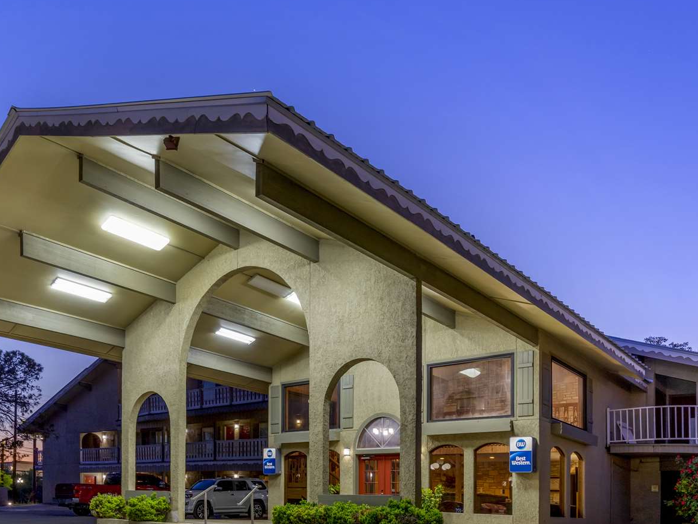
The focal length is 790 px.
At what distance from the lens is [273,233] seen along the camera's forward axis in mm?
13667

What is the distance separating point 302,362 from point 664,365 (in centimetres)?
955

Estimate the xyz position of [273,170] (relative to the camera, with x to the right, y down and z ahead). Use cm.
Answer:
(-99, -119, 1038)

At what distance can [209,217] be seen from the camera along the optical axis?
14.7 m

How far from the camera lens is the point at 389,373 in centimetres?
1980

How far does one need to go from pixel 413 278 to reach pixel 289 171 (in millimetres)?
3063

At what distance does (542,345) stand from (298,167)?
8.54m

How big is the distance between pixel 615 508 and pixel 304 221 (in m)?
13.1

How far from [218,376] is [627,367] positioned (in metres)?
10.7

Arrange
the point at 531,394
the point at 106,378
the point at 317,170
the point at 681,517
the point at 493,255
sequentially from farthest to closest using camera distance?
the point at 106,378 > the point at 681,517 > the point at 531,394 > the point at 493,255 > the point at 317,170

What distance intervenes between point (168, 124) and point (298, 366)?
12795mm

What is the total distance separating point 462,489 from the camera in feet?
58.0

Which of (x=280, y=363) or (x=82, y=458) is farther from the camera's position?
(x=82, y=458)

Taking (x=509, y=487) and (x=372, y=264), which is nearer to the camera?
(x=372, y=264)

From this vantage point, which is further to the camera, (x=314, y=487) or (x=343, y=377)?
(x=343, y=377)

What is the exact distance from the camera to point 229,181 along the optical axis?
40.6ft

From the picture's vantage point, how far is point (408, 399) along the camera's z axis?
12.1 metres

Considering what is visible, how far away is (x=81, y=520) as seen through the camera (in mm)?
23464

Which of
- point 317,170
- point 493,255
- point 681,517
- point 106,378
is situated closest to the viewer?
point 317,170

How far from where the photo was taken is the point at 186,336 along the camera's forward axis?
16.8 m

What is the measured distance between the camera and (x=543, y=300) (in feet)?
47.2

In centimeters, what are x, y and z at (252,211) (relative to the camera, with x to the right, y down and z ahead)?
(-164, -86, 1350)

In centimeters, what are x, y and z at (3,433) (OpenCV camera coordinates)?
(-1738, 863, 3971)
